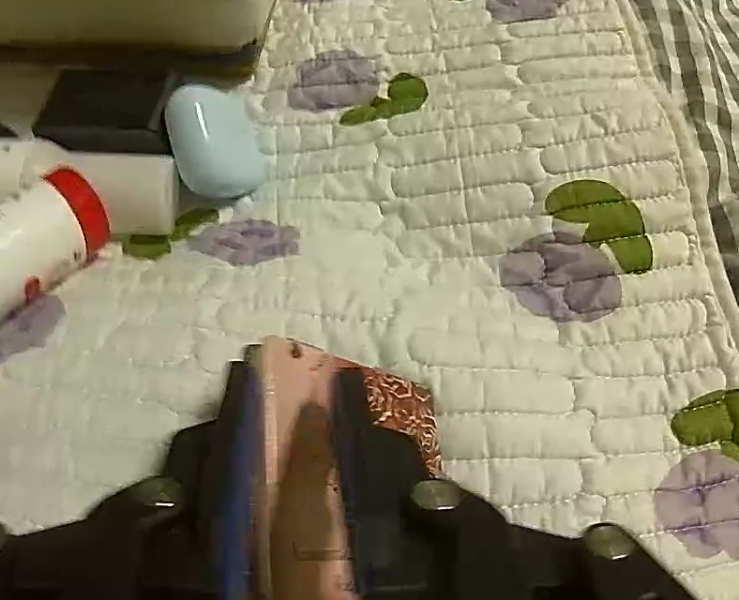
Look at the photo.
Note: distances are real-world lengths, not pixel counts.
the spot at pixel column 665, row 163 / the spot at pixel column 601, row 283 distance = 62 millimetres
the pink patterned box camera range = 105 millimetres
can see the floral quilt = yes
